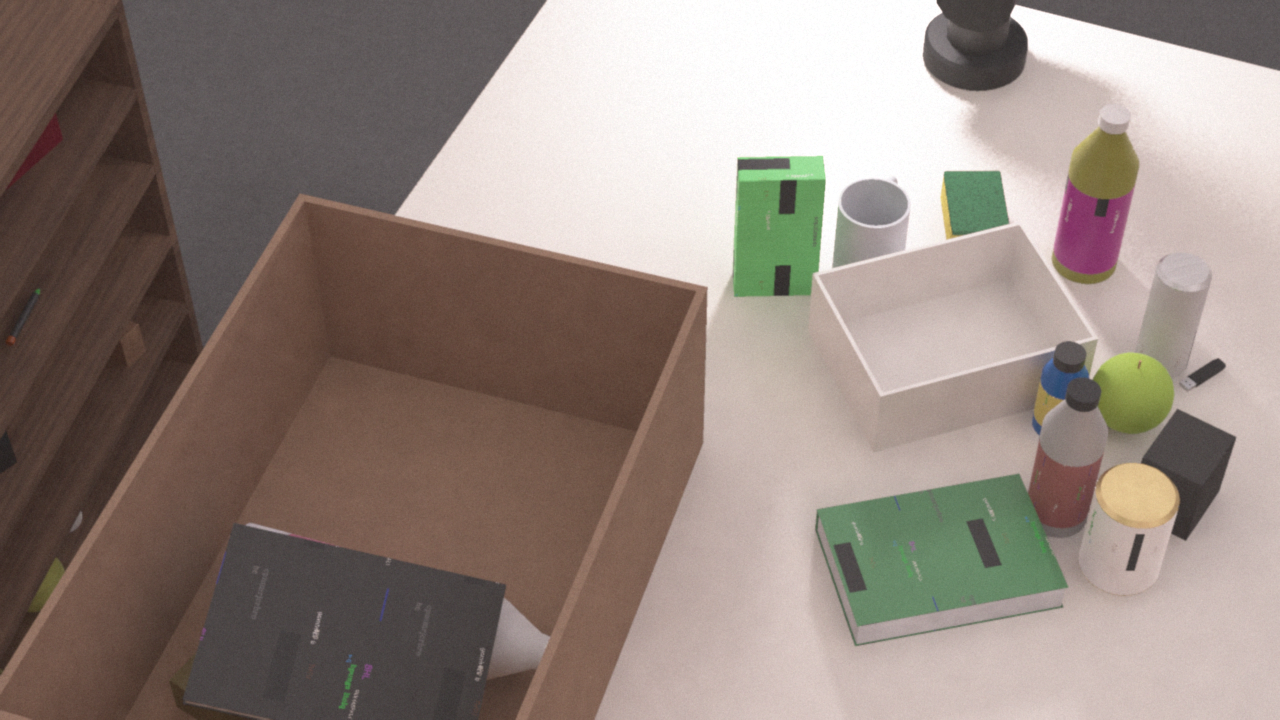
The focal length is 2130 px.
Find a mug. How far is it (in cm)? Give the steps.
Location: (870, 220)
Edge pixels: (836, 219), (907, 226)
Size in the image = √((907 − 836)² + (226 − 219)²) = 71 px
Physical size ≈ 7.3 cm
Distance = focal length × physical size / size in the image = 2130 × 7.3 / 71 = 219.0 cm
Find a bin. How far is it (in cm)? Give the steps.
Location: (943, 333)
Edge pixels: (828, 367), (1072, 300)
Size in the image = √((1072 − 828)² + (367 − 300)²) = 253 px
Physical size ≈ 24.9 cm
Distance = focal length × physical size / size in the image = 2130 × 24.9 / 253 = 209.6 cm
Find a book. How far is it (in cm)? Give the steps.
Location: (939, 559)
Edge pixels: (832, 578), (1047, 538)
Size in the image = √((1047 − 832)² + (578 − 538)²) = 219 px
Physical size ≈ 20.5 cm
Distance = focal length × physical size / size in the image = 2130 × 20.5 / 219 = 199.4 cm
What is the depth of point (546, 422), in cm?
209.5
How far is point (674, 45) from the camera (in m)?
2.48
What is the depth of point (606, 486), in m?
2.04
